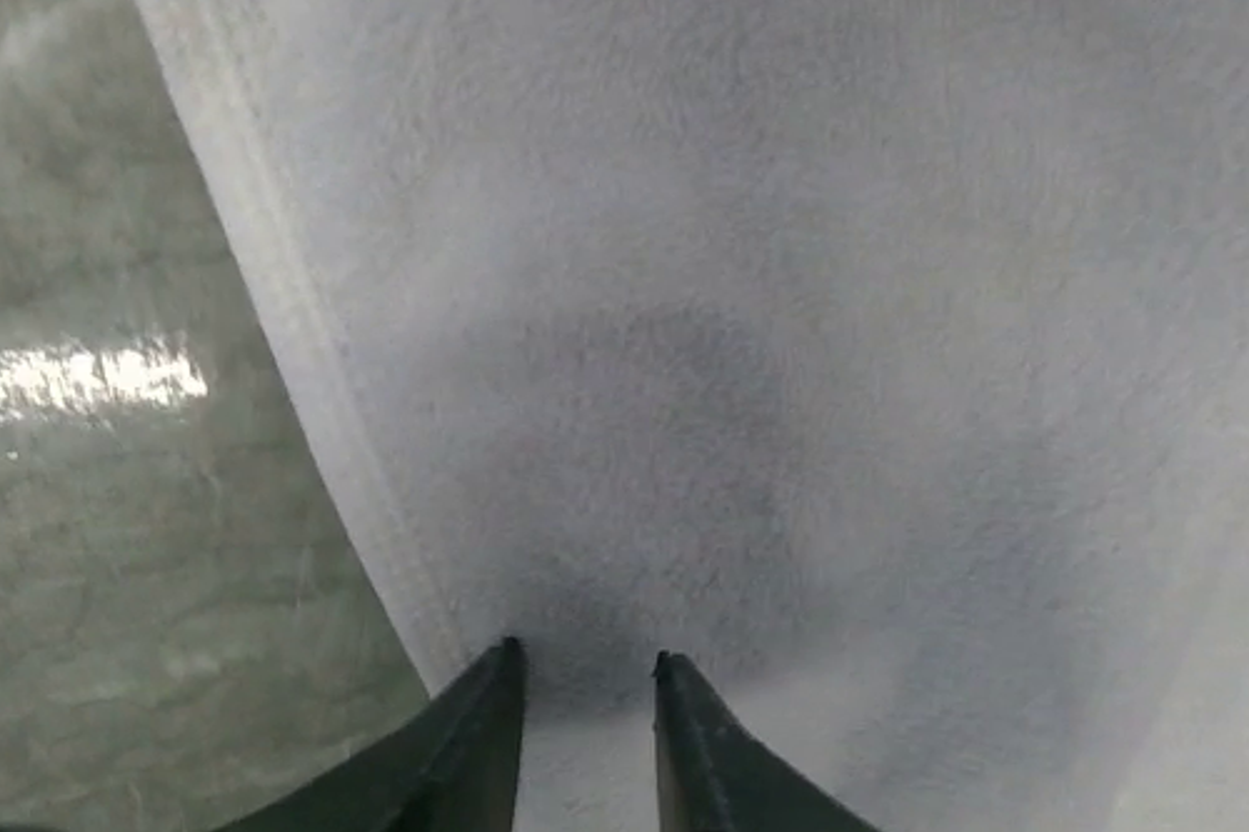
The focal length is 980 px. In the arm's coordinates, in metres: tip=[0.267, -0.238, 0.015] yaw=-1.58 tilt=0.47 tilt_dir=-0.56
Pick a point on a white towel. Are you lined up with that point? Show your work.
White towel: pixel (910, 336)
Going straight down, the gripper lands at: (580, 652)
Error right in the picture ≈ 0.048 m
Error up in the picture ≈ 0.048 m
Picture right, in the arm's axes = (cos(yaw), sin(yaw)) = (cos(-1.58), sin(-1.58)) = (-0.009, -1.000)
Picture up, in the arm's axes = (-sin(yaw), cos(yaw)) = (1.000, -0.009)
Move = error right × picture right + error up × picture up = 0.048 × (-0.009, -1.000) + 0.048 × (1.000, -0.009) = (0.048, -0.048) m
New position = tip + move = (0.267, -0.238) + (0.048, -0.048) = (0.315, -0.286) m
Length of the move = √(0.048² + (-0.048)²) = 0.068 m
Lined up (within 0.02 m)? 0.068 ≥ 0.02, so no
